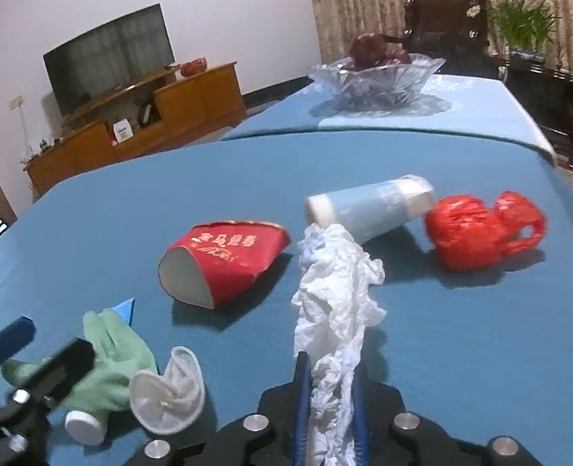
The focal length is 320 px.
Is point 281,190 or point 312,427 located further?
point 281,190

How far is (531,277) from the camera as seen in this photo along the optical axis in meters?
0.175

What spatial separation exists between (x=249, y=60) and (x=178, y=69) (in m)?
0.844

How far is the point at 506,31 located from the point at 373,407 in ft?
7.035

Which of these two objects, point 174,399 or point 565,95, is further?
point 565,95

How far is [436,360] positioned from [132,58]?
10.427 ft

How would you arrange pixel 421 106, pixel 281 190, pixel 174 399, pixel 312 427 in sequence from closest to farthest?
pixel 312 427
pixel 174 399
pixel 281 190
pixel 421 106

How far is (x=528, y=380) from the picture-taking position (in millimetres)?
122

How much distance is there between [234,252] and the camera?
0.760 ft

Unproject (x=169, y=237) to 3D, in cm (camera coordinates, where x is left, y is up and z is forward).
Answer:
(12.6, -0.2, 33.4)

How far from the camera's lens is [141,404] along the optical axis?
0.136 metres

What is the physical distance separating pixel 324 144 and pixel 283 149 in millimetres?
60

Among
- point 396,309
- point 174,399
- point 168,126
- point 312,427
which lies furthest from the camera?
point 168,126

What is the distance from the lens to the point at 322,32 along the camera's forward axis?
3.401 metres

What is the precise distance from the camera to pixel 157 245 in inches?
12.93

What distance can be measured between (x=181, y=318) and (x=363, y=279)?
0.152 meters

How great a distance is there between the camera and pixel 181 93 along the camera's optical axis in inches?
103.77

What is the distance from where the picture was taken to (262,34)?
3118 mm

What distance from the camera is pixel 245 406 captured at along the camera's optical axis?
15.9cm

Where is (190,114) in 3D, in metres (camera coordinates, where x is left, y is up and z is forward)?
(0.895, 1.099, 2.756)

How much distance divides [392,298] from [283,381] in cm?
8.6

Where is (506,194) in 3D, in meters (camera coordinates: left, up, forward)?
(-0.154, 0.033, 0.192)
